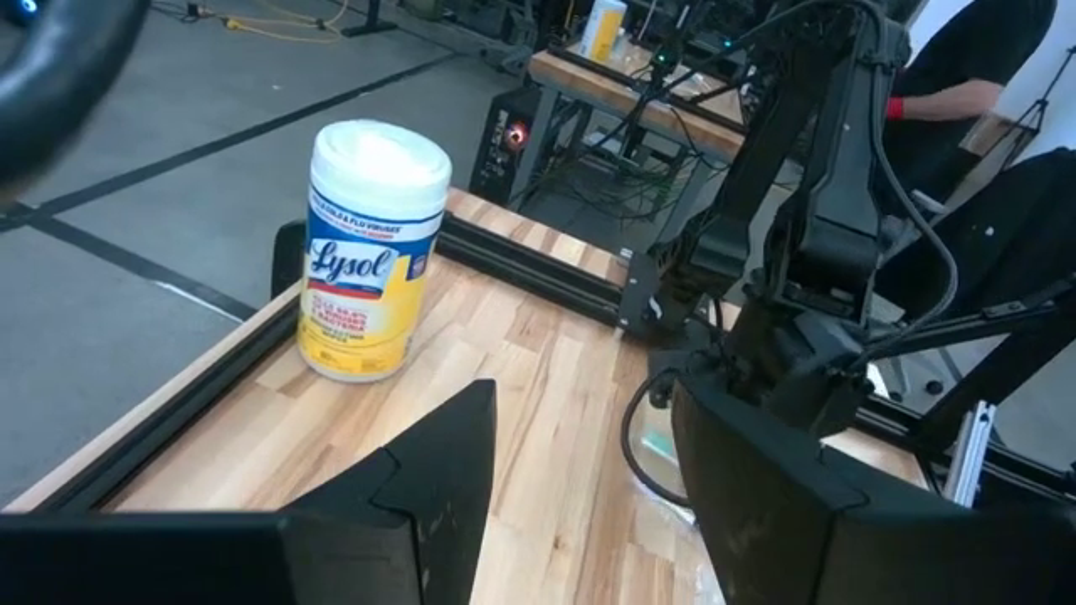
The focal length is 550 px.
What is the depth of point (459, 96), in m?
3.79
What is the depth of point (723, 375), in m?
0.47
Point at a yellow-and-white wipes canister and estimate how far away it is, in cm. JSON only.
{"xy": [372, 252], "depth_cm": 41.6}
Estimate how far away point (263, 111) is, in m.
2.72
